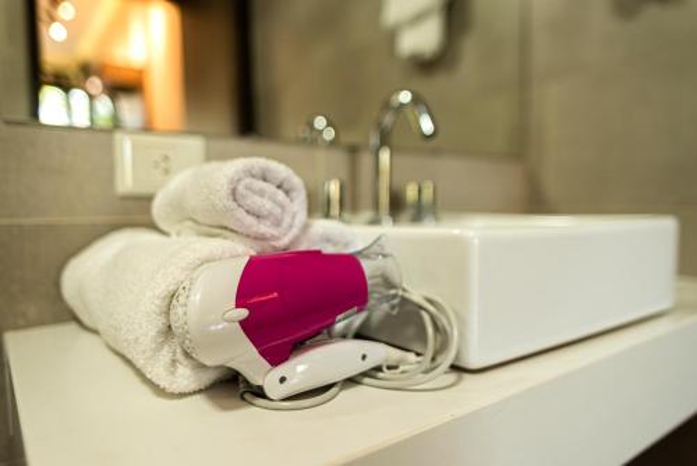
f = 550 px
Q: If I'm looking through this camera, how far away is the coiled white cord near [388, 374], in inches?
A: ~21.8 in
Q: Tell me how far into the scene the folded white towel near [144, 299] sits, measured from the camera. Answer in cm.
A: ~50.8 cm
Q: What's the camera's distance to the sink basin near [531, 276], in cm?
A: ~61.4 cm
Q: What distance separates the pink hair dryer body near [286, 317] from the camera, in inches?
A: ~19.4 in
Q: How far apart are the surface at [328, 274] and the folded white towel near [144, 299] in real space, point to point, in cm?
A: ~17.1 cm
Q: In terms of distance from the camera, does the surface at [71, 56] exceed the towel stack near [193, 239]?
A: Yep
